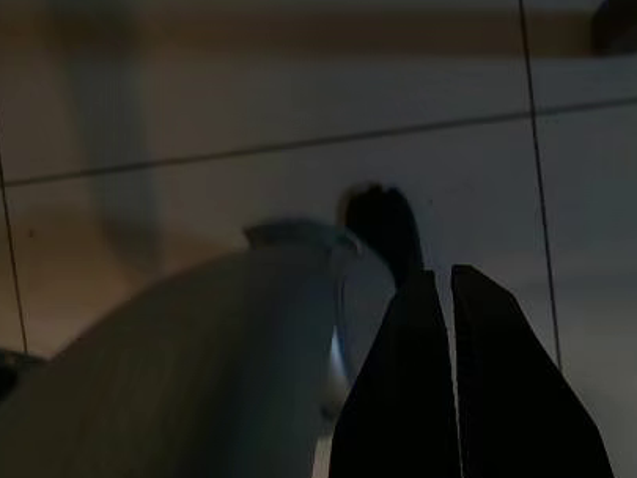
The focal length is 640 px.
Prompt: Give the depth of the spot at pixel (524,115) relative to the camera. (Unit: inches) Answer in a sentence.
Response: Measured from the camera, the spot at pixel (524,115) is 23.9 inches away.

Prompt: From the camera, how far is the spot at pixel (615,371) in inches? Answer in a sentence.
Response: The depth of the spot at pixel (615,371) is 24.2 inches.

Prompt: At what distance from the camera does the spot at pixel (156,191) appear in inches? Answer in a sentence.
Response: From where the picture was taken, the spot at pixel (156,191) is about 27.3 inches away.

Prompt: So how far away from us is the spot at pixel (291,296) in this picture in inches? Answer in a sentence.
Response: The spot at pixel (291,296) is at a depth of 8.3 inches.

